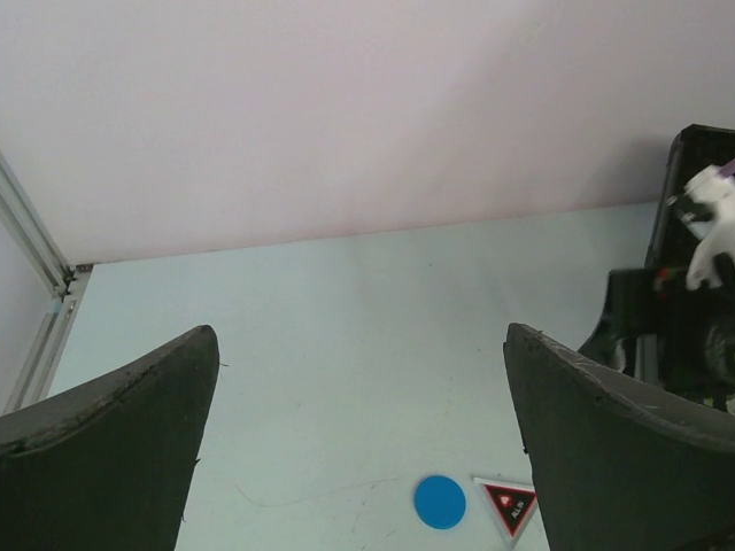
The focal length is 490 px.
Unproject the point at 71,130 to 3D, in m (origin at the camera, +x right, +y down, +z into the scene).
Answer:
(-0.369, -0.181, 0.610)

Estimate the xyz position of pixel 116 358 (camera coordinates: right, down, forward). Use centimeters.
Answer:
(-31.6, 10.5, 61.6)

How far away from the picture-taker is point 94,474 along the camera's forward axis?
0.081m

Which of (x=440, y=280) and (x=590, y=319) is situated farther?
(x=440, y=280)

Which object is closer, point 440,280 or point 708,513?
point 708,513

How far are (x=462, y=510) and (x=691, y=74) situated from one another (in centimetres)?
64.6

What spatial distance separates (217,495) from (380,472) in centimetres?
16.6

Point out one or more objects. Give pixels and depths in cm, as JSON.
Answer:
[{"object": "red triangle", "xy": [511, 507], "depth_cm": 47.4}, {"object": "blue disc", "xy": [440, 502], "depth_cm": 48.0}, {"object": "tabletop", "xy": [358, 334], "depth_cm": 63.3}]

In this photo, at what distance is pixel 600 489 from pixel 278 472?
46.8 cm

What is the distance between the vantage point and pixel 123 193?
679mm

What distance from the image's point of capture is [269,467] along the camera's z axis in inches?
20.11

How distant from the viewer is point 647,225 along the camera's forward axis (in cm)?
77.4

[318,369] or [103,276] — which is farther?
[103,276]

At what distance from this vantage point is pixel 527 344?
12.8 cm

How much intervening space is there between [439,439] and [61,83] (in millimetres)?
593

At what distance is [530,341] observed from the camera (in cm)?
12.7

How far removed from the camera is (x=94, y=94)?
585 mm

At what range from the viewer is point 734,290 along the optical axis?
1.072 feet
